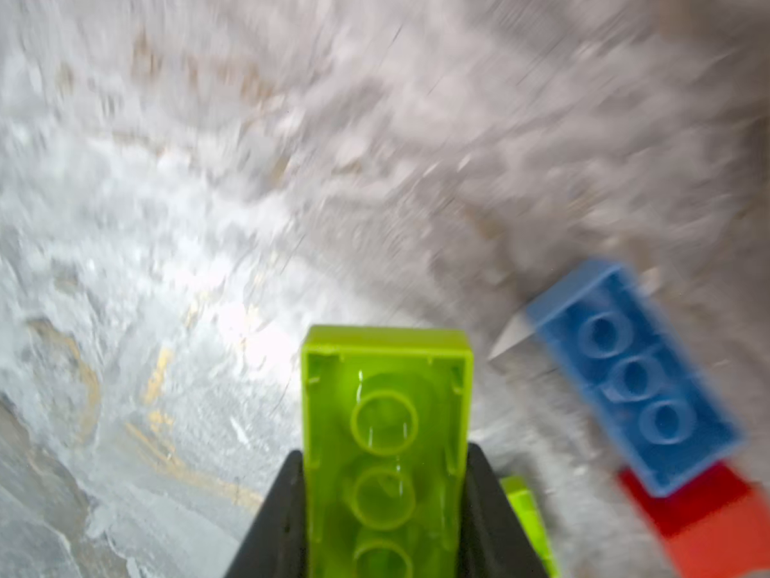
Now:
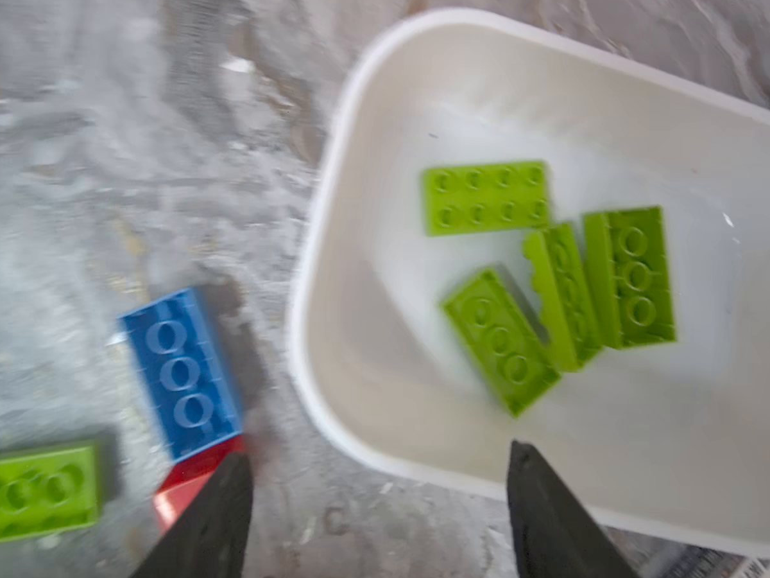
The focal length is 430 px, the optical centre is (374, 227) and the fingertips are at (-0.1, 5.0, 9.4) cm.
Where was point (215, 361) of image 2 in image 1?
[685, 353]
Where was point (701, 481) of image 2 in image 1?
out of view
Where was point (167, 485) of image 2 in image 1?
[673, 527]
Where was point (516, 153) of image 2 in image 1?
out of view
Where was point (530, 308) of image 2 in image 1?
out of view
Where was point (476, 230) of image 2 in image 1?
out of view
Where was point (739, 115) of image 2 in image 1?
out of view
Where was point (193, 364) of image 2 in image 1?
[653, 364]
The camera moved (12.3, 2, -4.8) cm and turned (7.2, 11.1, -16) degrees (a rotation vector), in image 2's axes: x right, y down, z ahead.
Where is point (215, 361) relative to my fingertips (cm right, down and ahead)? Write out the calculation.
In image 1: (685, 353)
Lens distortion: small
Without the rotation = (685, 353) rotated by (-7.2, -11.1, 16) degrees = (537, 464)
Shift in x = 537 − 215 = 322 px
Pixels from centre = 537 − 374 = 163 px
Depth = (focal length × move right − pixels from centre × move ahead) / shift = (430 × 12.3 − 163 × (-4.8)) / 322 = (5289 − (-782.4)) / 322 = 6071.4 / 322 = 18.9 cm
Right of the camera ≈ -7.0 cm
Down from the camera ≈ 5.5 cm
From the fingertips = (right, down, depth) − fingertips = (-7.0, 5.5, 18.9) − (-0.1, 5.0, 9.4) = (-6.9, 0.5, 9.5) cm
Would closing now pinch that exact spot? no
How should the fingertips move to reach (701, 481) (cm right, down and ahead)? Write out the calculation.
In image 1: out of view, so can't triangulate
Depth by eye ≈ 19.4 cm
Right of the camera ≈ 14.9 cm
Down from the camera ≈ 10.8 cm
From the fingertips = (right, down, depth) − fingertips = (14.9, 10.8, 19.4) − (-0.1, 5.0, 9.4) = (15.0, 5.8, 10.0) cm
Would closing now pinch that exact spot? no
